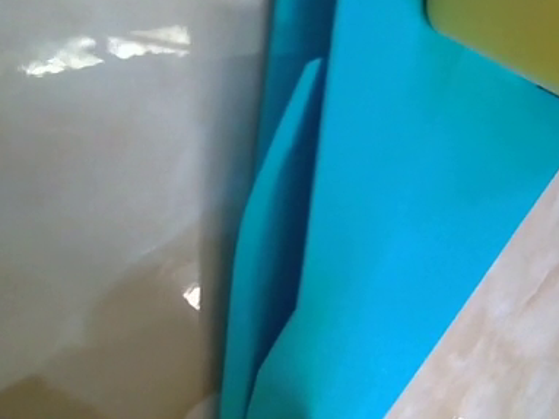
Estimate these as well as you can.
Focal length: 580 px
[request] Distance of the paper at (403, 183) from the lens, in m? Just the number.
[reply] 0.095
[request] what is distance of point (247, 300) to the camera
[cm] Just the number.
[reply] 7.8
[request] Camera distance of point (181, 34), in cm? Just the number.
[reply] 6.5
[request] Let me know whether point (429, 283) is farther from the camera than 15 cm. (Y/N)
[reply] N
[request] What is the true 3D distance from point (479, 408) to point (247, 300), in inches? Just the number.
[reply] 3.5
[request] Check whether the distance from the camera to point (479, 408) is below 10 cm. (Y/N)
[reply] N
